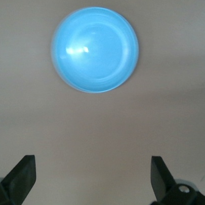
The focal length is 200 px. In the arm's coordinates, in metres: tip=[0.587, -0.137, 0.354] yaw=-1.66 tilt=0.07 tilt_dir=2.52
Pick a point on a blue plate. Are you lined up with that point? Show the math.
Blue plate: at (94, 50)
Going straight down, the gripper lands at: (106, 96)
Offset right in the image: about -0.027 m
Offset up in the image: about 0.116 m
Image right, in the arm's axes = (cos(yaw), sin(yaw)) = (cos(-1.66), sin(-1.66)) = (-0.089, -0.996)
Image up, in the arm's axes = (-sin(yaw), cos(yaw)) = (0.996, -0.089)
Move = offset right * image right + offset up * image up = -0.027 * (-0.089, -0.996) + 0.116 * (0.996, -0.089) = (0.118, 0.017) m
Goal = tip + move = (0.587, -0.137) + (0.118, 0.017) = (0.705, -0.120) m
Distance to move = sqrt(0.118^2 + 0.017^2) = 0.119 m
Lined up (within 0.02 m)? 0.119 >= 0.02, so no
